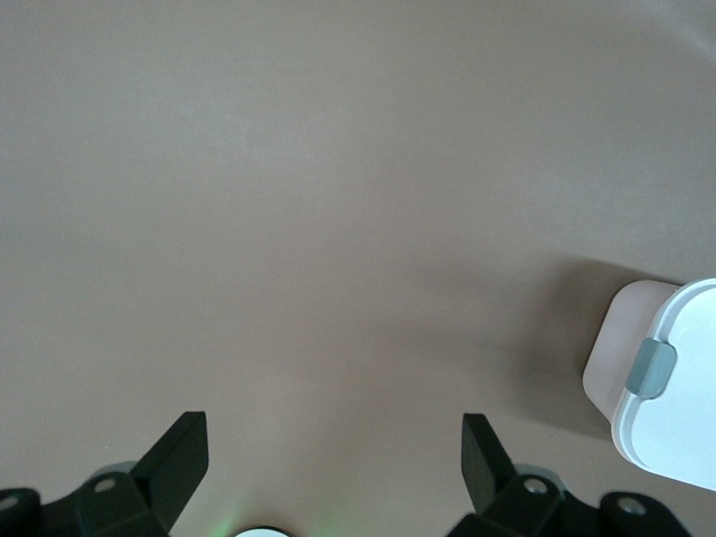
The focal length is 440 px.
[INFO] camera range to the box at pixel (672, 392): 487 mm
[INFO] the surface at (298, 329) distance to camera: 631 mm
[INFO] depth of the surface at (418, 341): 633 mm
